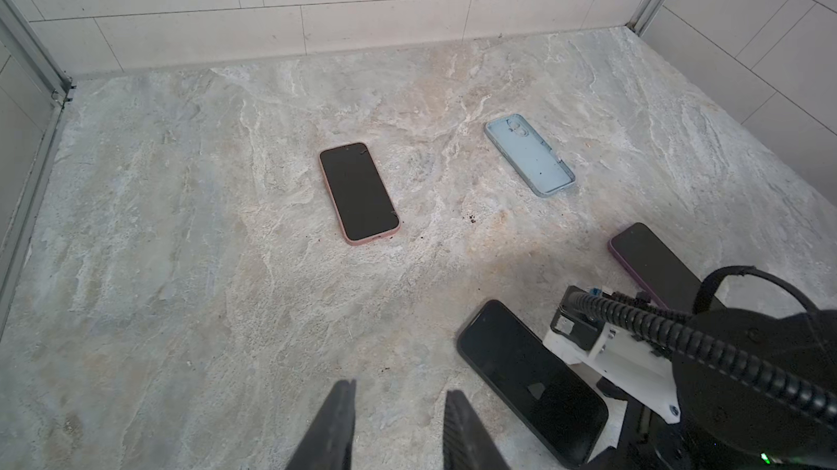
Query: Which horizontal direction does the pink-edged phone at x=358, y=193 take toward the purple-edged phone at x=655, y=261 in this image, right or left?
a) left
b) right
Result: b) right
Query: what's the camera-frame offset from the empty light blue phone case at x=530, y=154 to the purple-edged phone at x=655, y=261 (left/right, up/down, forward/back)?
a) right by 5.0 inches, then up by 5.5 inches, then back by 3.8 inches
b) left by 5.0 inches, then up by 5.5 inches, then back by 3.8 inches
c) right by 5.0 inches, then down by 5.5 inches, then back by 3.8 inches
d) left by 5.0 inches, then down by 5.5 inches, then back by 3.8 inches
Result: c) right by 5.0 inches, then down by 5.5 inches, then back by 3.8 inches
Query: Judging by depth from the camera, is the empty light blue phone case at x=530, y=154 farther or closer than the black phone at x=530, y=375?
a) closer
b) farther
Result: b) farther
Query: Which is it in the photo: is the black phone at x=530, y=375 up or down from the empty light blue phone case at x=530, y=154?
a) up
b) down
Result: b) down
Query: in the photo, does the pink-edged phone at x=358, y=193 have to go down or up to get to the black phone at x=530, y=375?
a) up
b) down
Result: b) down
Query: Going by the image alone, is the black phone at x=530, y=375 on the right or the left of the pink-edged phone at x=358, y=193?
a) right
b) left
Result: a) right
